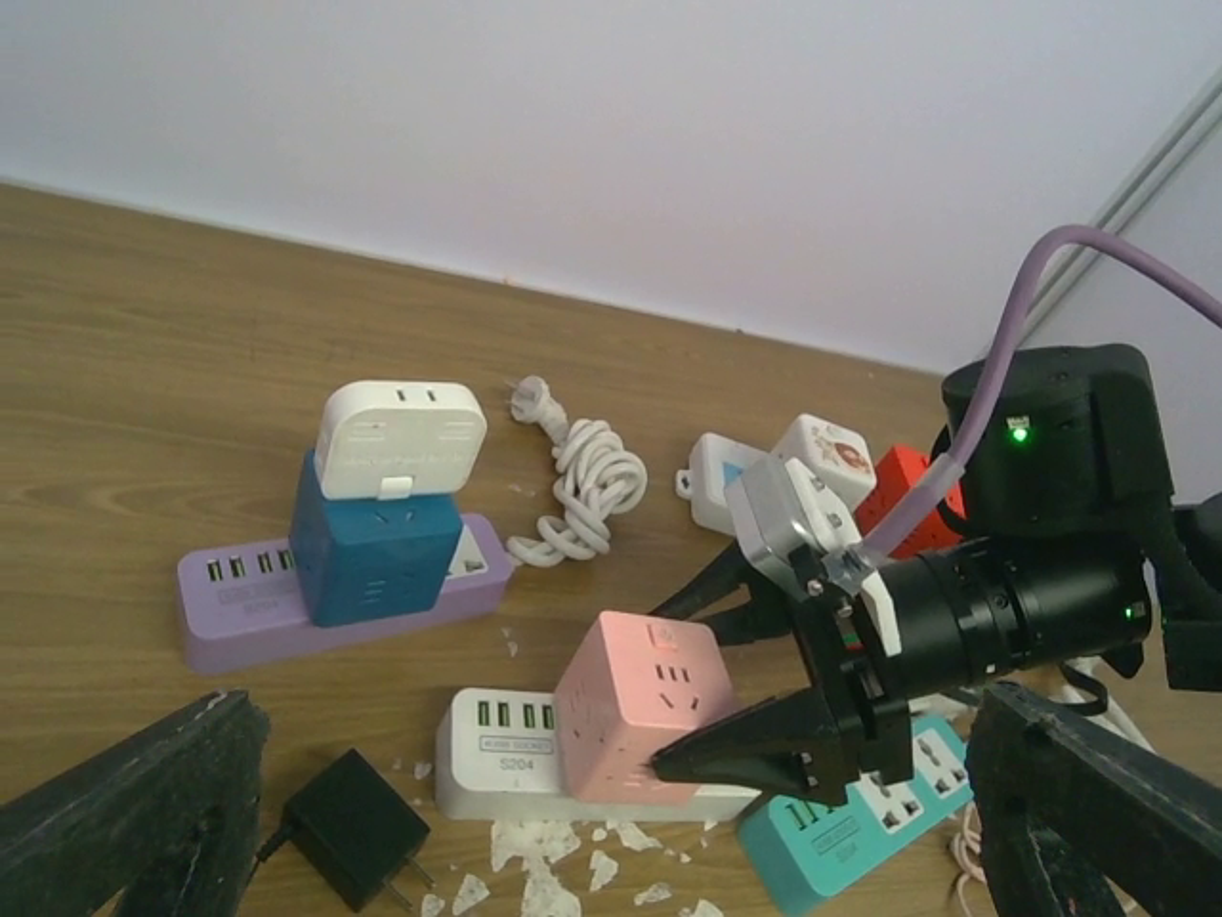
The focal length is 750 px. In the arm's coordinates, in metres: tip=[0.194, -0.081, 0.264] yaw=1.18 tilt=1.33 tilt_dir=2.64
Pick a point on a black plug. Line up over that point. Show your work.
Black plug: pixel (350, 822)
Where the gripper would land: below the image
Error right in the image: about -0.015 m
Error up in the image: about 0.081 m
Image right, in the arm's axes = (cos(yaw), sin(yaw)) = (cos(1.18), sin(1.18)) = (0.381, 0.925)
Image up, in the arm's axes = (-sin(yaw), cos(yaw)) = (-0.925, 0.381)
Move = error right * image right + error up * image up = -0.015 * (0.381, 0.925) + 0.081 * (-0.925, 0.381) = (-0.081, 0.017) m
New position = tip + move = (0.194, -0.081) + (-0.081, 0.017) = (0.113, -0.064) m
Length of the move = sqrt((-0.081)^2 + 0.017^2) = 0.083 m
Lined up already (within 0.02 m)? 0.083 >= 0.02, so no
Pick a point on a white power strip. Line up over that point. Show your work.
White power strip: pixel (499, 749)
Where the gripper would land: below the image
Error right in the image: about 0.040 m
Error up in the image: about 0.120 m
Image right, in the arm's axes = (cos(yaw), sin(yaw)) = (cos(1.18), sin(1.18)) = (0.381, 0.925)
Image up, in the arm's axes = (-sin(yaw), cos(yaw)) = (-0.925, 0.381)
Move = error right * image right + error up * image up = 0.040 * (0.381, 0.925) + 0.120 * (-0.925, 0.381) = (-0.096, 0.083) m
New position = tip + move = (0.194, -0.081) + (-0.096, 0.083) = (0.098, 0.002) m
Length of the move = sqrt((-0.096)^2 + 0.083^2) = 0.127 m
Lined up already (within 0.02 m)? 0.127 >= 0.02, so no
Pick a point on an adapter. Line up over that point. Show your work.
Adapter: pixel (396, 440)
Where the gripper would land: below the image
Error right in the image: about -0.041 m
Error up in the image: about 0.188 m
Image right, in the arm's axes = (cos(yaw), sin(yaw)) = (cos(1.18), sin(1.18)) = (0.381, 0.925)
Image up, in the arm's axes = (-sin(yaw), cos(yaw)) = (-0.925, 0.381)
Move = error right * image right + error up * image up = -0.041 * (0.381, 0.925) + 0.188 * (-0.925, 0.381) = (-0.190, 0.034) m
New position = tip + move = (0.194, -0.081) + (-0.190, 0.034) = (0.004, -0.047) m
Length of the move = sqrt((-0.190)^2 + 0.034^2) = 0.193 m
Lined up already (within 0.02 m)? 0.193 >= 0.02, so no
